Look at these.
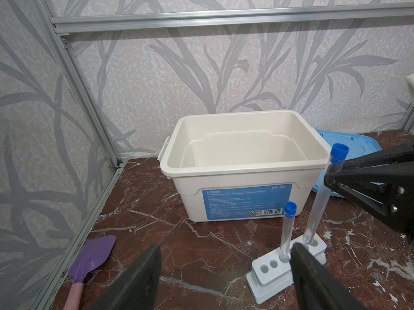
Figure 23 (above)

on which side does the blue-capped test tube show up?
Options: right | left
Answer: right
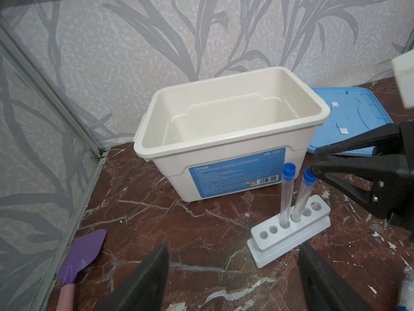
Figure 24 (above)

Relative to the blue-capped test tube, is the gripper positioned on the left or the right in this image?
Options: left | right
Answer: left
